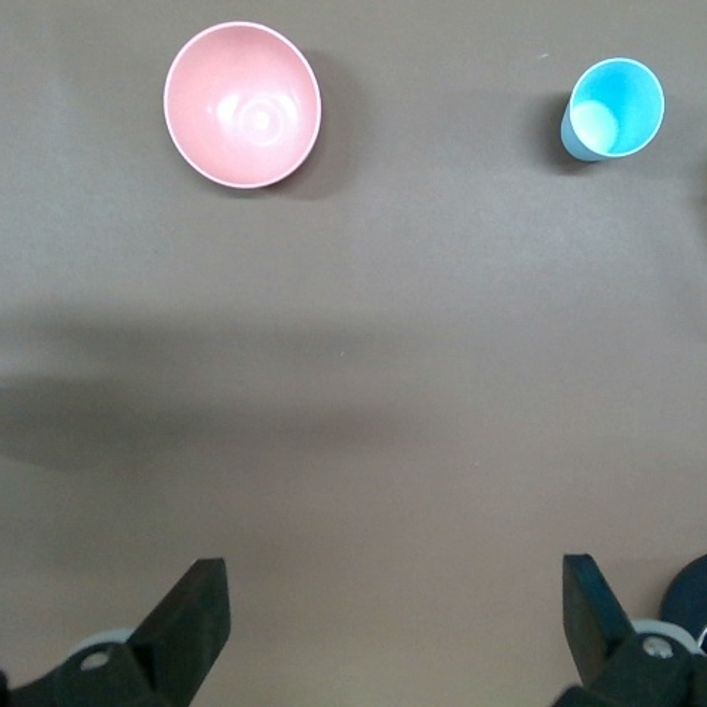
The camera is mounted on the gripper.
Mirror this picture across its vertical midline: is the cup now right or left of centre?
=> Left.
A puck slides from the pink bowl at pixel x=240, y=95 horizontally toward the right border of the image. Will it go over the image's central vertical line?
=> Yes.
